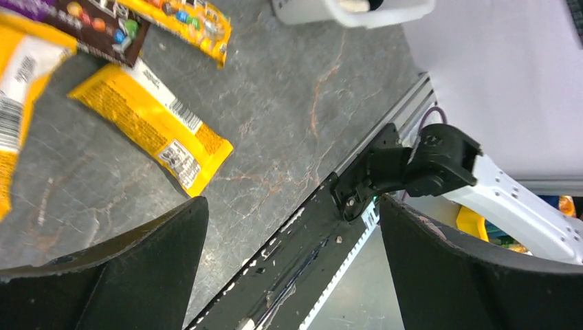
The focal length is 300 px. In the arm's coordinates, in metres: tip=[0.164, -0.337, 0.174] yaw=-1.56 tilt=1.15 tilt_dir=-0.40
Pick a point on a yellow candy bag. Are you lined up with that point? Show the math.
Yellow candy bag: at (31, 56)
Where the gripper would land, going straight down: (174, 201)
Gap right in the picture: about -0.105 m
Gap up in the picture: about 0.092 m
Picture right, in the arm's axes = (cos(yaw), sin(yaw)) = (cos(-1.56), sin(-1.56)) = (0.011, -1.000)
Picture up, in the arm's axes = (-sin(yaw), cos(yaw)) = (1.000, 0.011)
Move = gap right * picture right + gap up * picture up = -0.105 * (0.011, -1.000) + 0.092 * (1.000, 0.011) = (0.091, 0.106) m
Goal = tip + move = (0.164, -0.337) + (0.091, 0.106) = (0.255, -0.231) m
Distance to move = sqrt(0.091^2 + 0.106^2) = 0.140 m
Lined up (within 0.02 m)? 0.140 >= 0.02, so no
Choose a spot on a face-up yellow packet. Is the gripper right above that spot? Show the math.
Face-up yellow packet: at (124, 92)
Where the gripper would land, going straight down: (174, 201)
Gap right in the picture: about -0.051 m
Gap up in the picture: about 0.083 m
Picture right, in the arm's axes = (cos(yaw), sin(yaw)) = (cos(-1.56), sin(-1.56)) = (0.011, -1.000)
Picture up, in the arm's axes = (-sin(yaw), cos(yaw)) = (1.000, 0.011)
Move = gap right * picture right + gap up * picture up = -0.051 * (0.011, -1.000) + 0.083 * (1.000, 0.011) = (0.082, 0.052) m
Goal = tip + move = (0.164, -0.337) + (0.082, 0.052) = (0.246, -0.285) m
Distance to move = sqrt(0.082^2 + 0.052^2) = 0.097 m
Lined up (within 0.02 m)? 0.097 >= 0.02, so no
